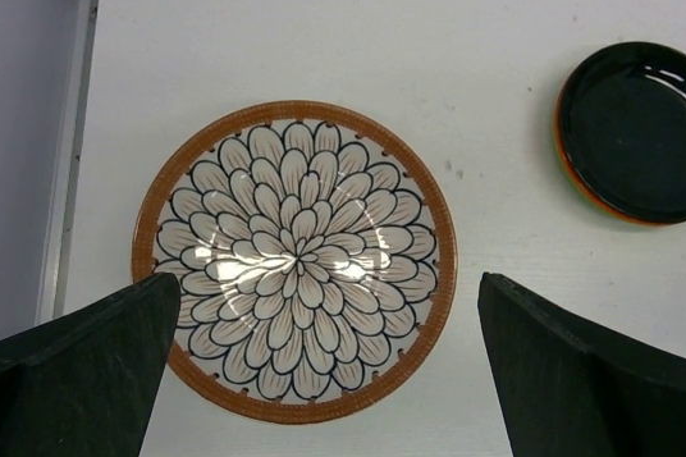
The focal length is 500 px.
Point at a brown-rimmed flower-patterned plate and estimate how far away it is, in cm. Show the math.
Position in the image: (298, 223)
Endpoints: (235, 113), (361, 408)
Size in pixels = sqrt((361 - 235)^2 + (408 - 113)^2) = 321 px
Physical size ≈ 20.3 cm
Depth = focal length * physical size / size in pixels = 500 * 20.3 / 321 = 31.6 cm
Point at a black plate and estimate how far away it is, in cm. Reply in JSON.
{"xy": [648, 129], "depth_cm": 39.7}
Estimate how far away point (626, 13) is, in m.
0.432
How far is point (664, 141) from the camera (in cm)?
39.5
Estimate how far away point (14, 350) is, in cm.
8.8
